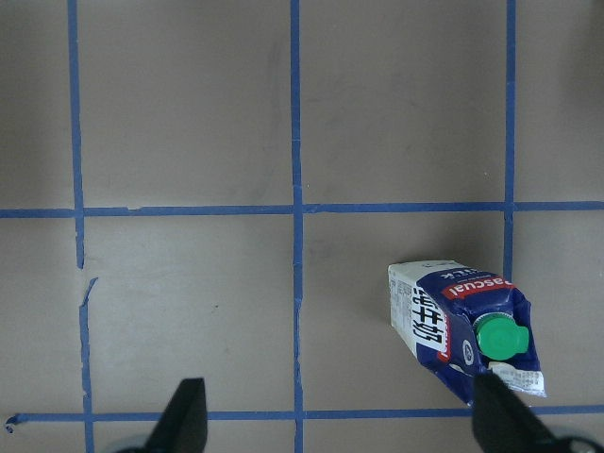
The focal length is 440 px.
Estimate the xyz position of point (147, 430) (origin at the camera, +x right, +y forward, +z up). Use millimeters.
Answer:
(-187, 508, -242)

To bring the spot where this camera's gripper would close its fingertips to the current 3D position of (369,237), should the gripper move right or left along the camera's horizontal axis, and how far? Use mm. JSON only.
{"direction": "right", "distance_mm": 60}

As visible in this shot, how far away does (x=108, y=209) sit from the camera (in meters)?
0.490

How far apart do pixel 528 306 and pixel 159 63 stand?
43.1 centimetres

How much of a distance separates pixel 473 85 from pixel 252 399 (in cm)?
43.7

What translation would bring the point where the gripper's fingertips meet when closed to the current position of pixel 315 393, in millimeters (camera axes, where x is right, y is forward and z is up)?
(-1, 348, -137)

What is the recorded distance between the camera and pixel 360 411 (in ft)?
1.672

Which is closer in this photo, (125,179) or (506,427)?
(506,427)

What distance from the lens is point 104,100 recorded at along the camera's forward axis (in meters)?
0.481

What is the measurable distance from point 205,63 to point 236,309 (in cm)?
27.6

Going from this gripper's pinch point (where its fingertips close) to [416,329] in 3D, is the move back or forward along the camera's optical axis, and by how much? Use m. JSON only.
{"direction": "forward", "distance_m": 0.233}

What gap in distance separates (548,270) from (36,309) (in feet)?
1.934

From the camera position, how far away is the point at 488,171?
49.2 centimetres

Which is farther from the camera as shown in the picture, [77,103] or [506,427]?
[77,103]

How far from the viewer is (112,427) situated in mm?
508

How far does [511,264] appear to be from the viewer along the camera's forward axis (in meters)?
0.500

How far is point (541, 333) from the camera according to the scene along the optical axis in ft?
1.660

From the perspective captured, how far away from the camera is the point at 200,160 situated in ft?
1.599

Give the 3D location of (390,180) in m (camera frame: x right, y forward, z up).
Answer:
(0.093, 0.491, 0.048)

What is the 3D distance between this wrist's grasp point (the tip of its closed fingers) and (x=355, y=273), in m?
0.342

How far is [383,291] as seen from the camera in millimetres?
500

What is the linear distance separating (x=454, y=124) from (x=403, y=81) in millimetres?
74

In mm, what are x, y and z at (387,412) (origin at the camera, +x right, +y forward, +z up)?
(93, 510, -222)

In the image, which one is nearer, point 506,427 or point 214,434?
point 506,427

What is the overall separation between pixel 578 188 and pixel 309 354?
362mm
